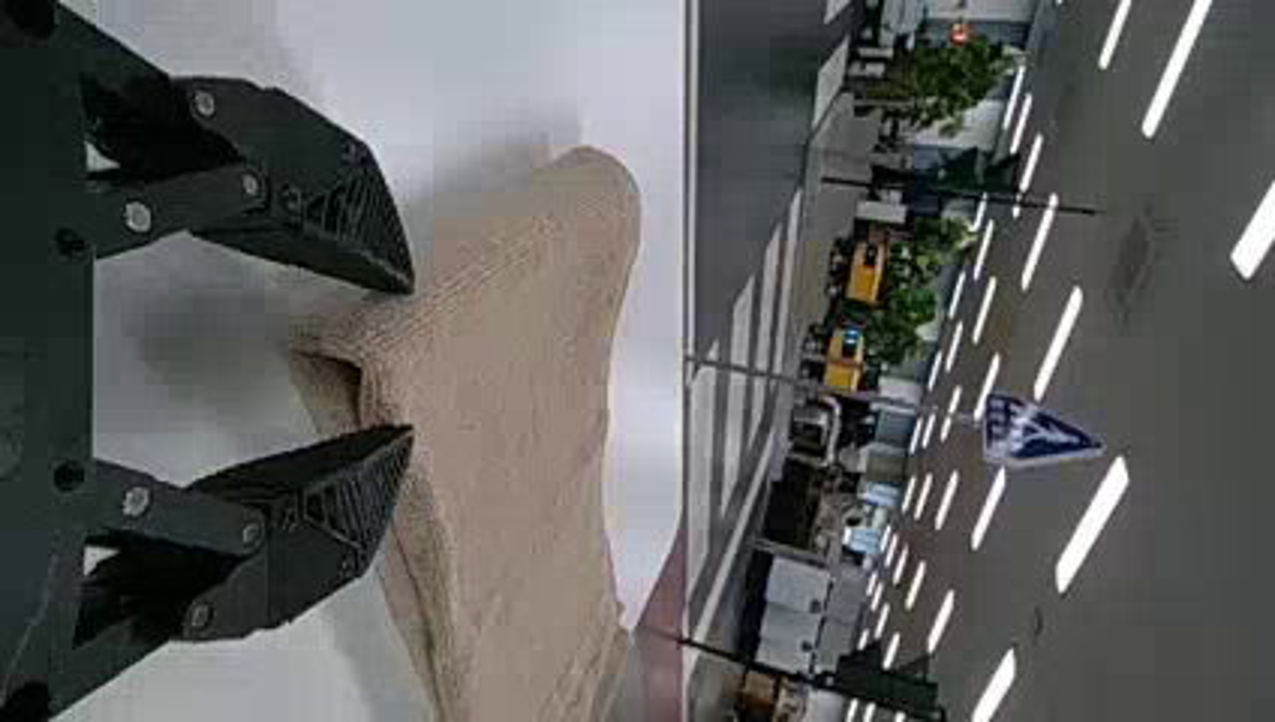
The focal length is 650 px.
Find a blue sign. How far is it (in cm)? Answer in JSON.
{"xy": [1029, 437], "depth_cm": 296.8}
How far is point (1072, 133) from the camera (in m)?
7.75
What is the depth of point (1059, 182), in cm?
790.4
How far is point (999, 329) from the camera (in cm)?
949.3
